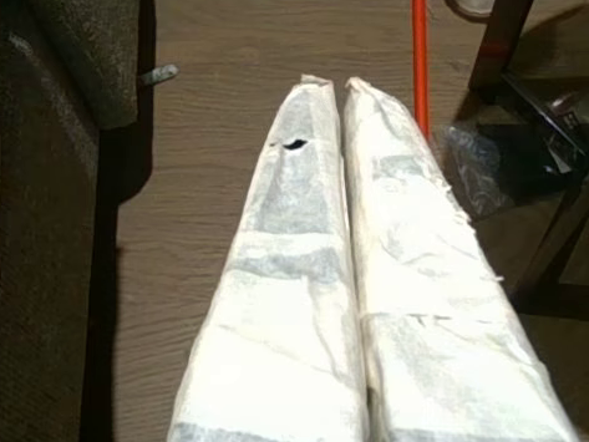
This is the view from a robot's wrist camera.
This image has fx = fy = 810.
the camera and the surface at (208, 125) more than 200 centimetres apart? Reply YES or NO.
NO
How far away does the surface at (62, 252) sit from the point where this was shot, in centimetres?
About 56.3 centimetres
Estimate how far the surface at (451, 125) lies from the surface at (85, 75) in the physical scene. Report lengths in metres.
About 0.393 metres
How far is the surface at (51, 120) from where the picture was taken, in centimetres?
About 54.6 centimetres
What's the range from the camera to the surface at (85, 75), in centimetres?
About 59.6 centimetres
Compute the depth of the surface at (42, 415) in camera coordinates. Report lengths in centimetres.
About 52.0 centimetres
